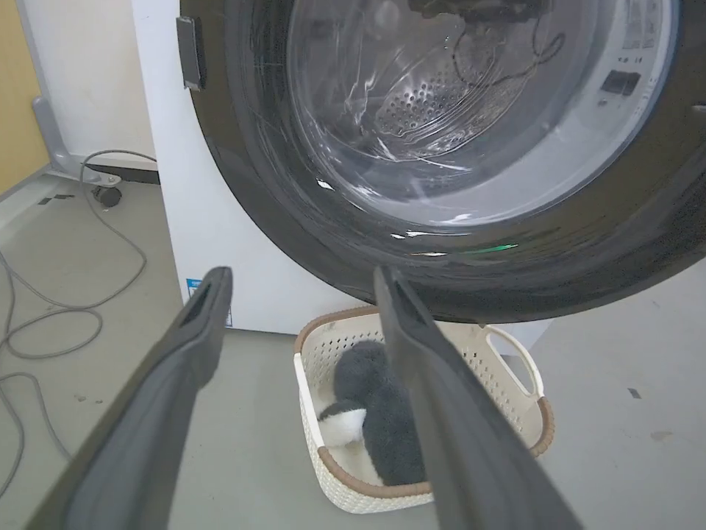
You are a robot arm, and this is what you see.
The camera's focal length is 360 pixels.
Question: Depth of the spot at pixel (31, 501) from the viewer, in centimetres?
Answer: about 40.2 centimeters

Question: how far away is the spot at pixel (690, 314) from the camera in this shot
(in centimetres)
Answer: about 91.1 centimeters

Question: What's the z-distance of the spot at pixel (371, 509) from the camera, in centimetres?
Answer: about 43.3 centimeters

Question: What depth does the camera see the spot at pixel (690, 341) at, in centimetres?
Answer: about 83.7 centimeters

